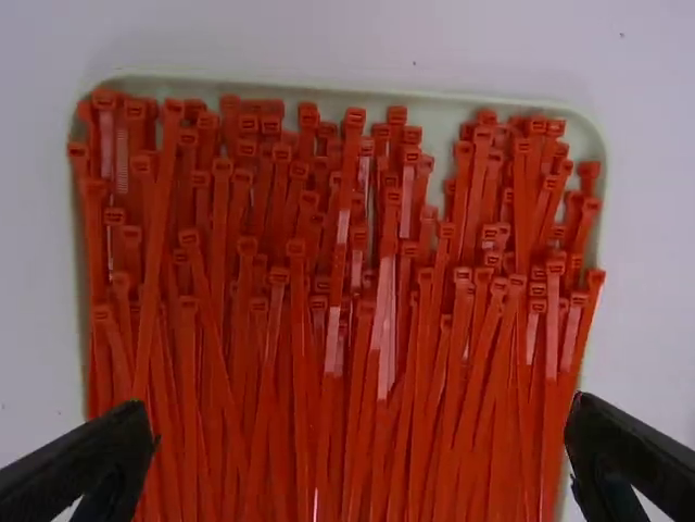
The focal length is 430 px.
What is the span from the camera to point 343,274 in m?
0.207

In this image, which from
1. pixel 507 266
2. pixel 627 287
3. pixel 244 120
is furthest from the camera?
pixel 627 287

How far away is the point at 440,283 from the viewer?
0.217m

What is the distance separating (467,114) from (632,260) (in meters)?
0.130

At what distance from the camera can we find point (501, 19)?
0.215 meters

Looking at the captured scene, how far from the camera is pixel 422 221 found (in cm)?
21.3

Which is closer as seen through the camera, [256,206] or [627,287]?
[256,206]

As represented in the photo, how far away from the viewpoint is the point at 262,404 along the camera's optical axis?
21.4cm

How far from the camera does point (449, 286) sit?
0.220 meters

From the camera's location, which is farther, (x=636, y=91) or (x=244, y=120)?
(x=636, y=91)

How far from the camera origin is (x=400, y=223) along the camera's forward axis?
0.212 metres

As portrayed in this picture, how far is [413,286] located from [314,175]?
0.243 ft

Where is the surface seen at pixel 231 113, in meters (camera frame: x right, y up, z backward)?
(-0.058, 0.070, -0.195)

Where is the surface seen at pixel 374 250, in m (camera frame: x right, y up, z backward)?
(0.009, 0.007, -0.215)

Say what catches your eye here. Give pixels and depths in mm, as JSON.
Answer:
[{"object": "tray", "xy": [440, 103], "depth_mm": 211}]

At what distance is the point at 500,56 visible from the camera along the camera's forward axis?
217 mm

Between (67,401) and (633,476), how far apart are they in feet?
0.783
